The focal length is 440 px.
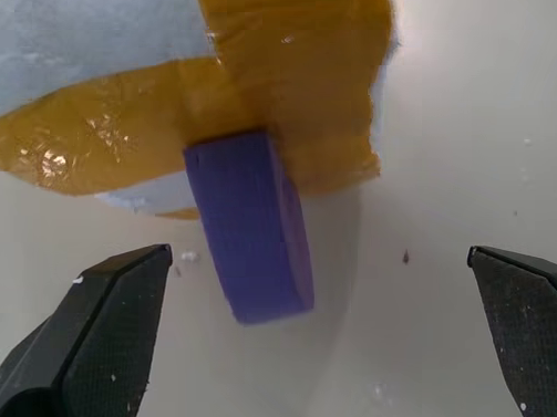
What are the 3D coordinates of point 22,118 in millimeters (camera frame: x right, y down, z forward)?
(-51, -18, 87)

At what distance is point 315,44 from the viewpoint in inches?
3.19

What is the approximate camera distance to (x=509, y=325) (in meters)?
0.086

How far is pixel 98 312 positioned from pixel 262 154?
56 millimetres

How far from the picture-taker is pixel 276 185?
113mm

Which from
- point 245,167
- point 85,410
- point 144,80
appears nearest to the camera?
point 85,410

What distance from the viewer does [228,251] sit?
0.388 feet

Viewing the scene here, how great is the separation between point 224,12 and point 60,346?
2.27 inches

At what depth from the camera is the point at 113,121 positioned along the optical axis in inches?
3.68

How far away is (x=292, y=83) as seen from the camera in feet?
0.300

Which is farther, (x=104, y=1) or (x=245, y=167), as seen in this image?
(x=245, y=167)

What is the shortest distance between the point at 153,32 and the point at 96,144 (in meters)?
0.036

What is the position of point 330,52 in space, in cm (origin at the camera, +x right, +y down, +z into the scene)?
(1.0, -3.0, 8.4)

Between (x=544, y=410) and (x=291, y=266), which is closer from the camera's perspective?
(x=544, y=410)

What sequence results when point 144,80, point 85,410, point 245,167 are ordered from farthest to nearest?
point 245,167 > point 144,80 > point 85,410

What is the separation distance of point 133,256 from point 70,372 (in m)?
0.033

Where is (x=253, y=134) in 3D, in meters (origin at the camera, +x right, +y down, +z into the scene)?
(-0.006, -0.018, 0.106)

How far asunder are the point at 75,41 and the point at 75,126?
0.023m

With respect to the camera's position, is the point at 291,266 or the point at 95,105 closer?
the point at 95,105

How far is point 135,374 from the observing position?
0.077 meters

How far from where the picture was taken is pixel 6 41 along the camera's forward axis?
0.077 meters

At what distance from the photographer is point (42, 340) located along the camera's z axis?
0.063 metres

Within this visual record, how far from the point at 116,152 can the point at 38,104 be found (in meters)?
0.022
